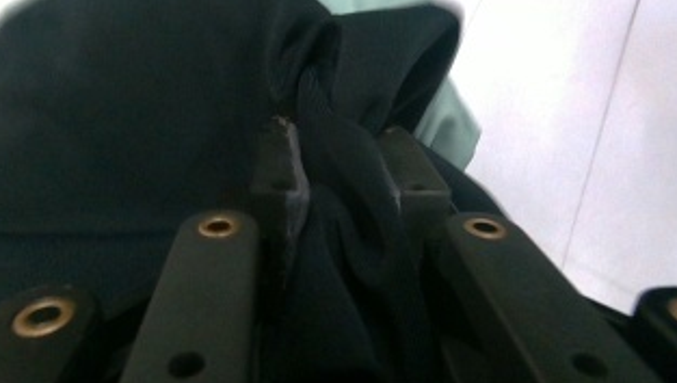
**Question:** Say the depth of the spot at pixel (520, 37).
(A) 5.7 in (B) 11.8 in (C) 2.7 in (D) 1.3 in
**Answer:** B

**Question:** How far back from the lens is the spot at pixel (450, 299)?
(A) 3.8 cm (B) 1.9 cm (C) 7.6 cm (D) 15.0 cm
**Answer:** C

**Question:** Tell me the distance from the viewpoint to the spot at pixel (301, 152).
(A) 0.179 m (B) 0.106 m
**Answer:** B

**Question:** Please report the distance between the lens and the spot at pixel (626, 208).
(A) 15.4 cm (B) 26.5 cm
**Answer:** B

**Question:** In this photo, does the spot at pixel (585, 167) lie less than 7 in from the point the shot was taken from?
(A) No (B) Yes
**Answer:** A

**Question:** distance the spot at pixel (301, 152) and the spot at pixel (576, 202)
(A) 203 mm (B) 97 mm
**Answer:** A

